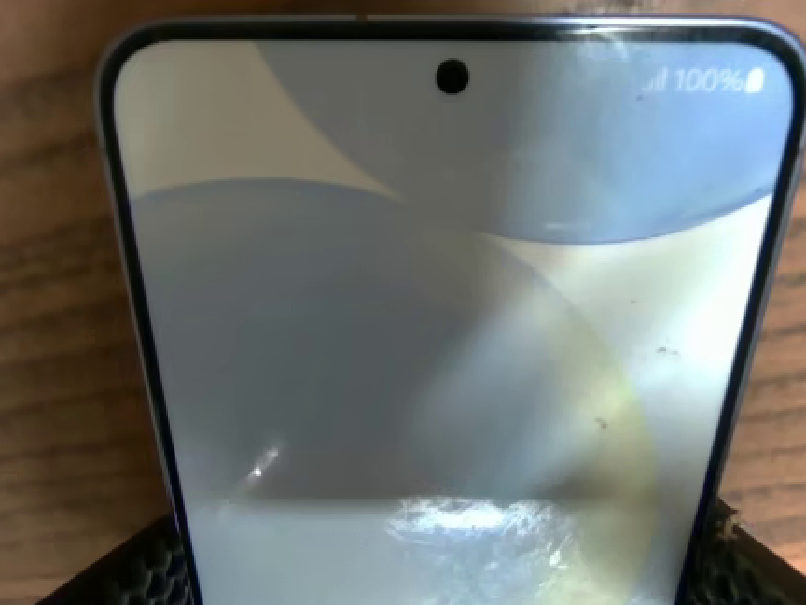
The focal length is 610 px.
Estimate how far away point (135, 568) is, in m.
0.077
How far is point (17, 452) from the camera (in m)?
0.091
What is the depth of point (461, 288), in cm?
6.9
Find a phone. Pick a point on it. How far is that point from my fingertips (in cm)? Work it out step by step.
Where the fingertips would meet: pixel (407, 550), depth ~ 9.5 cm
Phone: pixel (456, 206), depth ~ 6.5 cm
Forward = object depth - fingertip depth = 6.5 - 9.5 = -3.0 cm
Right of the fingertips ~ 0.6 cm
Down from the fingertips ~ -4.8 cm
Straight-line distance = sqrt(forward**2 + right**2 + down**2) = sqrt((-3.0)**2 + 0.6**2 + (-4.8)**2) = 5.7 cm
